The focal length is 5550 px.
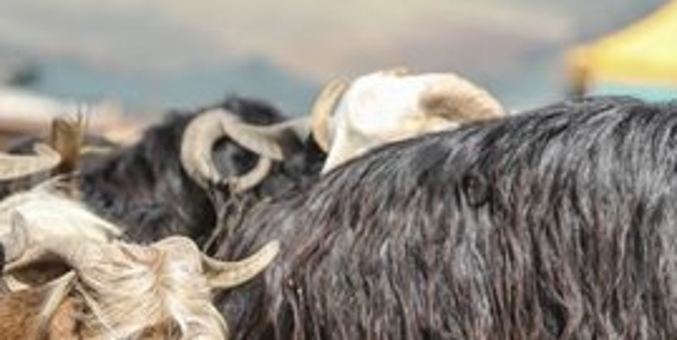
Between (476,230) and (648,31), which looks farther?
(648,31)

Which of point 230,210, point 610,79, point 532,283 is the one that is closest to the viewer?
point 532,283

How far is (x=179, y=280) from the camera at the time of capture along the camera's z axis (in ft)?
51.0

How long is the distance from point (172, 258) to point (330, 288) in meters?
0.98

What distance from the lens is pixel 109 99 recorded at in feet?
258

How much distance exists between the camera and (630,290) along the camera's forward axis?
52.2ft

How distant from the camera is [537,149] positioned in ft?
54.1

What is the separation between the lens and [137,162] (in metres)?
23.6

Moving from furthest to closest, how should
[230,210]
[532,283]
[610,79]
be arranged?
[610,79], [230,210], [532,283]

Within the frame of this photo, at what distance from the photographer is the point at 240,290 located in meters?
17.0

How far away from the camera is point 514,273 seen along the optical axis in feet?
53.2

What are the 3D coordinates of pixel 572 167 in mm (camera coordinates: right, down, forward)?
(687, -7, 16301)

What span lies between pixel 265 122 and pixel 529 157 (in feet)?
25.0

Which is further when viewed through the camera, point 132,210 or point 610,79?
point 610,79

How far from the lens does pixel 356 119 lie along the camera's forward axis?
67.1ft

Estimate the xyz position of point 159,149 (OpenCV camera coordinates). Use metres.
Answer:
(-0.76, -0.09, 23.66)

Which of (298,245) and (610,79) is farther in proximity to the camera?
(610,79)

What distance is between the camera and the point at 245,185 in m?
21.6

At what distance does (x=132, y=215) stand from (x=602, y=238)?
612 cm

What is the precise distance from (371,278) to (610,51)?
46931 mm

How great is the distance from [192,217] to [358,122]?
225 cm

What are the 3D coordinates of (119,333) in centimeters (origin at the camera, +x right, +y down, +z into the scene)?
(-60, 45, 1523)

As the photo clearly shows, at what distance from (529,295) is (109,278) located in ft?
4.41
